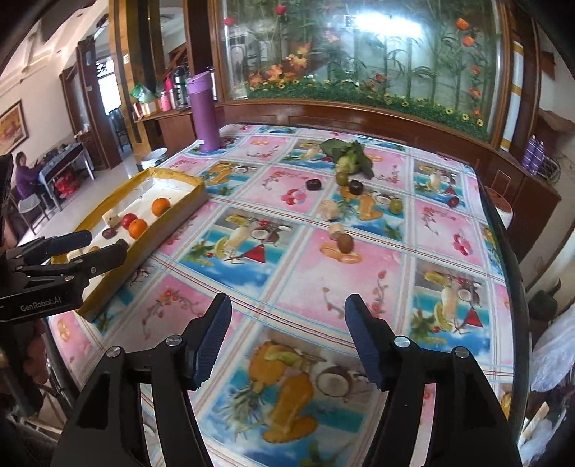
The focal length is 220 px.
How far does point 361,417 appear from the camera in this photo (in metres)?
0.135

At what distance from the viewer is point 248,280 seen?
248 millimetres

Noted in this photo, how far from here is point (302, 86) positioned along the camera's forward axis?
1108 millimetres

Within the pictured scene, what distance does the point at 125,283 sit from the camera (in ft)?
0.806

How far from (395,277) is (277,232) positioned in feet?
0.542

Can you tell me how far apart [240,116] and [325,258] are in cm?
143.4

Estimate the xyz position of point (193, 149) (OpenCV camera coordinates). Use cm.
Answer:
(-26.5, -25.8, 55.8)

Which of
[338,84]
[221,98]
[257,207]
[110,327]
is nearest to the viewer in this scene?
[110,327]

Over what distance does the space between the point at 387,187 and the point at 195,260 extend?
35.1cm

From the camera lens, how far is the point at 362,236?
29.0 centimetres

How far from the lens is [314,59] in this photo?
0.960m

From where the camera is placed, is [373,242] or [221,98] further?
[221,98]

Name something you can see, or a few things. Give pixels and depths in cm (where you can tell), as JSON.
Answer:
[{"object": "seated person", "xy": [23, 172]}, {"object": "tall purple bottle", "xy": [207, 111], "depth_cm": 47.0}, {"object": "brown kiwi", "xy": [346, 243], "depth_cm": 25.9}]

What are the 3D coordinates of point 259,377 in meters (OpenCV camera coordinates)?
(-0.023, 0.124, 0.170)

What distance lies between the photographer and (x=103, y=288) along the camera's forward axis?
0.683 feet

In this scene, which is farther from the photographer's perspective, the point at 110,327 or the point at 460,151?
the point at 460,151

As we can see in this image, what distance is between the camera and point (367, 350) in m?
0.078

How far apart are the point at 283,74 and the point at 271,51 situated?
193 millimetres
